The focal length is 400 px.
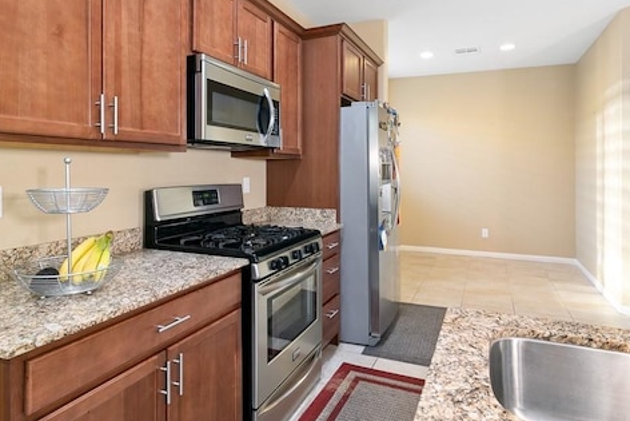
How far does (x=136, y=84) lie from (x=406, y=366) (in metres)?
2.33

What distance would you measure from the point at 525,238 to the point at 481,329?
518 cm

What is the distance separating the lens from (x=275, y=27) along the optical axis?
2.62m

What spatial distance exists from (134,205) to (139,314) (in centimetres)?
88

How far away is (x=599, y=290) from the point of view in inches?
167

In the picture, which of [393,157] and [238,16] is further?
[393,157]

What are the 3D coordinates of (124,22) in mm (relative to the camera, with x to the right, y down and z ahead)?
(-778, -772, 1614)

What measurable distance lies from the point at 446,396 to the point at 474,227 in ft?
18.1

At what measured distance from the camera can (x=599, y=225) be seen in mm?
4271

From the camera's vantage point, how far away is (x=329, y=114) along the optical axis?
298 centimetres

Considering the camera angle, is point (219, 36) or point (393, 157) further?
point (393, 157)

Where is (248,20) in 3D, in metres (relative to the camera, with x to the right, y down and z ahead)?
(-0.39, -1.14, 2.34)

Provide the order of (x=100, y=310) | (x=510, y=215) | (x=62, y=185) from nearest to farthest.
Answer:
(x=100, y=310) → (x=62, y=185) → (x=510, y=215)

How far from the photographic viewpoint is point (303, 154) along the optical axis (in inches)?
122

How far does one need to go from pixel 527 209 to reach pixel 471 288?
6.20ft

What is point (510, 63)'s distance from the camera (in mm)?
5197

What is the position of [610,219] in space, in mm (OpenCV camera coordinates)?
(2961, 90, 3925)

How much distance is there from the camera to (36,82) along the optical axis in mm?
1326

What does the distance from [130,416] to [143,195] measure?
3.63 feet

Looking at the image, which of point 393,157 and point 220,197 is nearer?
point 220,197

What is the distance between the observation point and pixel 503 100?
5521mm

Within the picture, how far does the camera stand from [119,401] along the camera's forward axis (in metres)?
1.28

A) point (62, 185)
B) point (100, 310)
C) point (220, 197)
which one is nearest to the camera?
point (100, 310)
